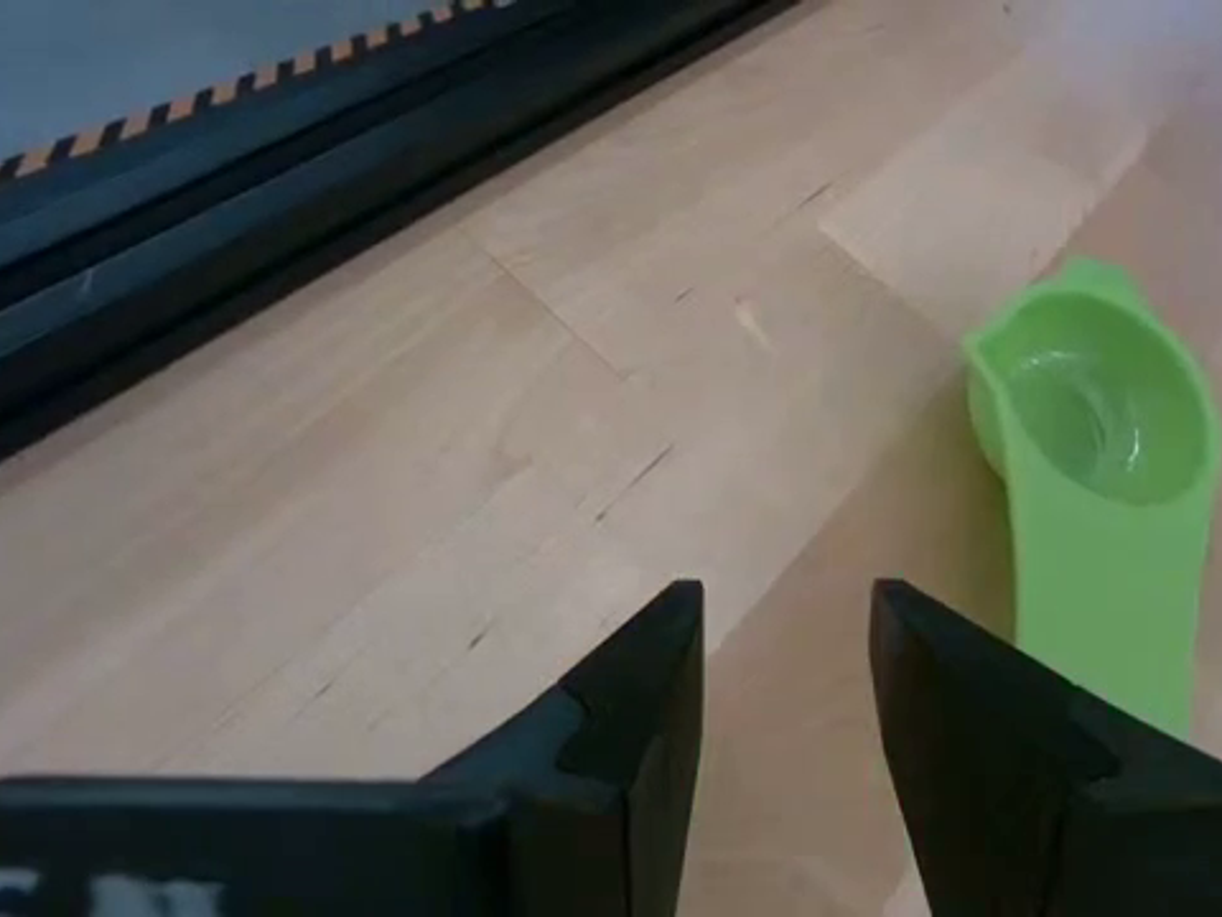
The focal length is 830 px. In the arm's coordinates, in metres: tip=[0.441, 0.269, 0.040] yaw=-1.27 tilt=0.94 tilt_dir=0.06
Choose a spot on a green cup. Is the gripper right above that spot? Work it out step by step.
Green cup: at (1093, 406)
Spot straight below the gripper: (705, 686)
Error right in the image ≈ 0.085 m
Error up in the image ≈ 0.066 m
Image right, in the arm's axes = (cos(yaw), sin(yaw)) = (cos(-1.27), sin(-1.27)) = (0.296, -0.955)
Image up, in the arm's axes = (-sin(yaw), cos(yaw)) = (0.955, 0.296)
Move = error right × image right + error up × image up = 0.085 × (0.296, -0.955) + 0.066 × (0.955, 0.296) = (0.088, -0.062) m
New position = tip + move = (0.441, 0.269) + (0.088, -0.062) = (0.529, 0.207) m
Length of the move = √(0.088² + (-0.062)²) = 0.108 m
Lined up (within 0.02 m)? 0.108 ≥ 0.02, so no
